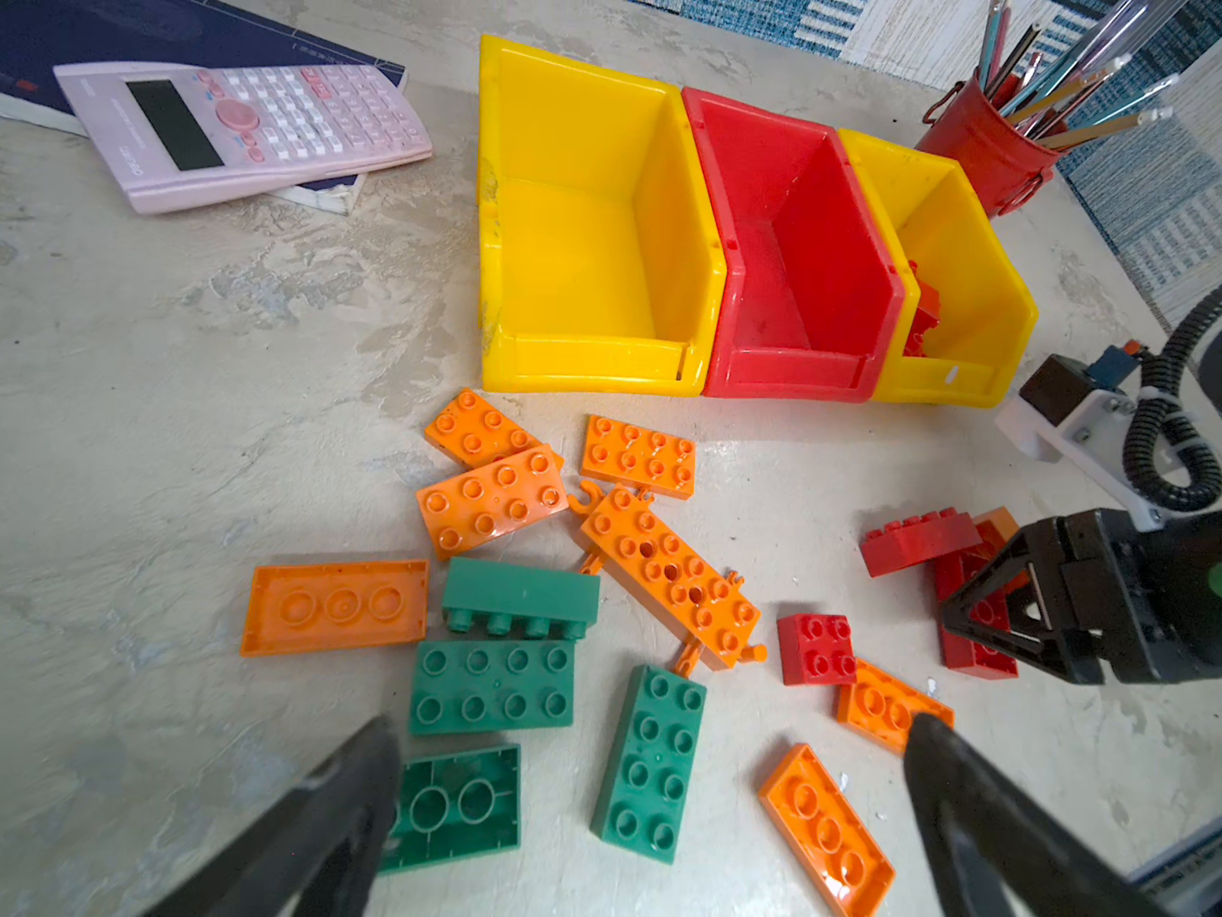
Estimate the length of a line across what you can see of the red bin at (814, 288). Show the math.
True size ≈ 18.3 cm
Edges: (788, 118), (809, 398)
Size in pixels = √((809 - 788)² + (398 - 118)²) = 281 px
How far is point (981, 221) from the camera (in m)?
0.384
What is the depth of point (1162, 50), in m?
0.635
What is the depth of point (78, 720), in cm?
17.8
